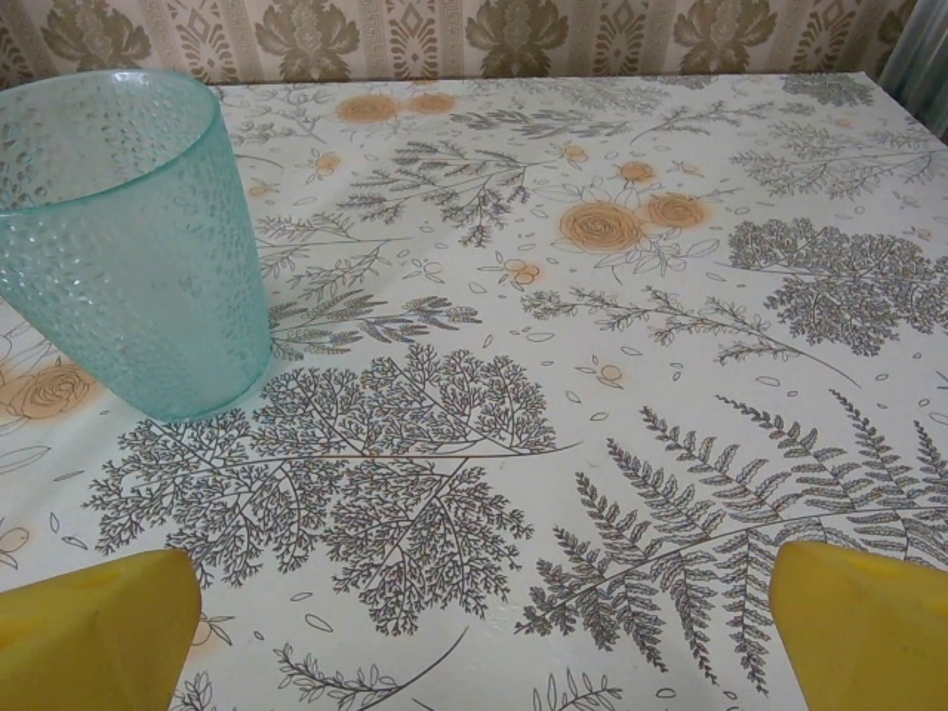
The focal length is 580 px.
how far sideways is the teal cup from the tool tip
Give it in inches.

left: 3.4

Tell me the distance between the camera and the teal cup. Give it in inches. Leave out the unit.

5.6

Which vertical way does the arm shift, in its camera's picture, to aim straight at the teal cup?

up

